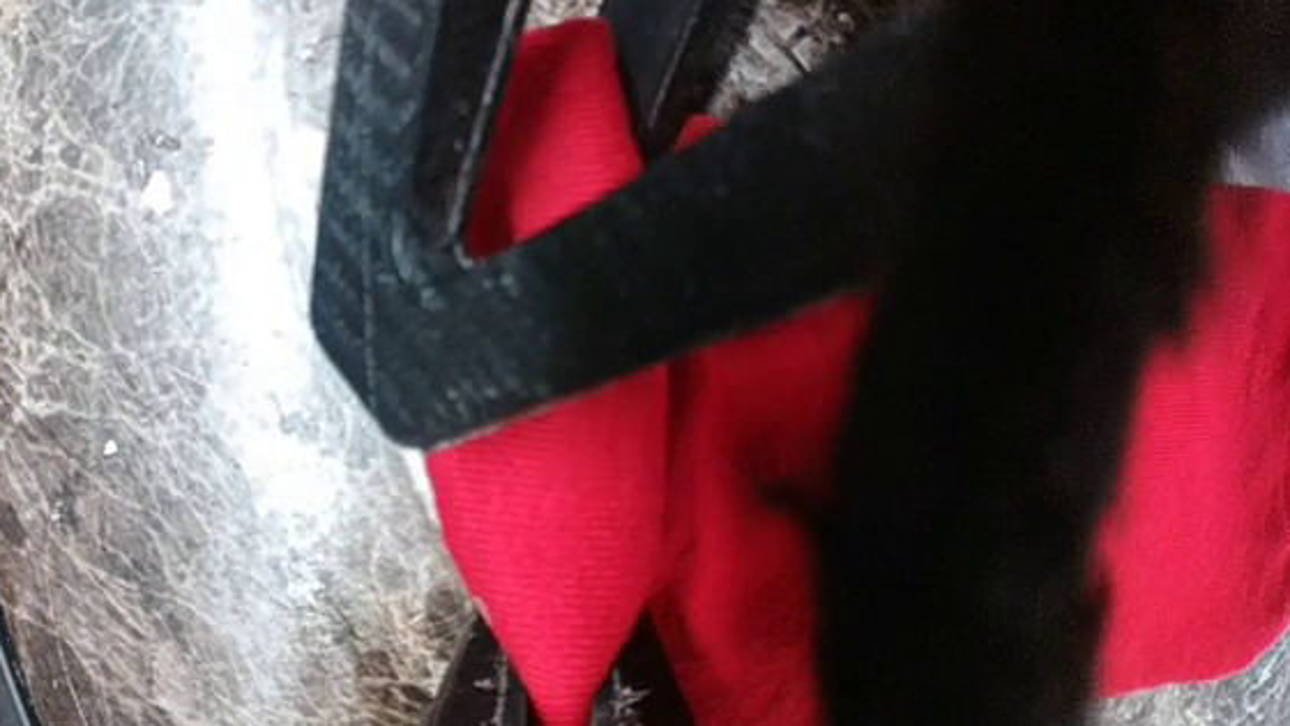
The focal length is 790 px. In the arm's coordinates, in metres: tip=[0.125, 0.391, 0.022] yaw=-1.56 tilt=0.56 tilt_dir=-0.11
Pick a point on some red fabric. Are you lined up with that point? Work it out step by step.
Red fabric: pixel (613, 503)
Going straight down, the gripper lands at: (543, 567)
Error right in the picture ≈ 0.005 m
Error up in the picture ≈ 0.015 m
Picture right, in the arm's axes = (cos(yaw), sin(yaw)) = (cos(-1.56), sin(-1.56)) = (0.011, -1.000)
Picture up, in the arm's axes = (-sin(yaw), cos(yaw)) = (1.000, 0.011)
Move = error right × picture right + error up × picture up = 0.005 × (0.011, -1.000) + 0.015 × (1.000, 0.011) = (0.015, -0.005) m
Goal = tip + move = (0.125, 0.391) + (0.015, -0.005) = (0.140, 0.386) m
Distance to move = √(0.015² + (-0.005)²) = 0.016 m
Lined up (within 0.02 m)? 0.016 < 0.02, so yes
